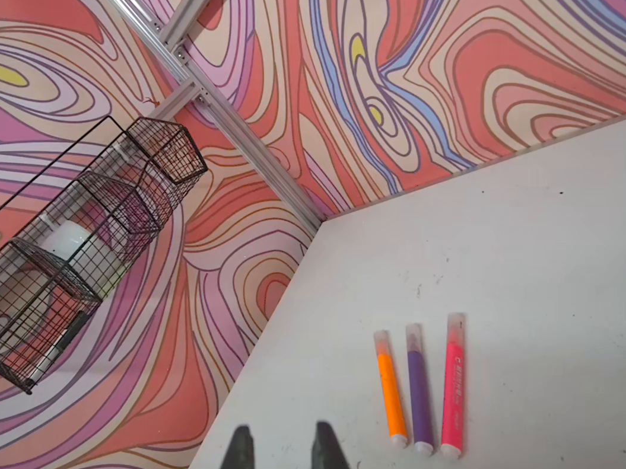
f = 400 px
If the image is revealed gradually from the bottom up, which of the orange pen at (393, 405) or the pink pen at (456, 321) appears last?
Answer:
the pink pen
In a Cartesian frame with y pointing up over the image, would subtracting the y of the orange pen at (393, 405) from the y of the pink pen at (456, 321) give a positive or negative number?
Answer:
positive
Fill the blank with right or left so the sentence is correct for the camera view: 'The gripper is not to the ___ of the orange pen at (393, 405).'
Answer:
right
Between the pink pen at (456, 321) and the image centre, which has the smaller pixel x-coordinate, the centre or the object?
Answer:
the centre
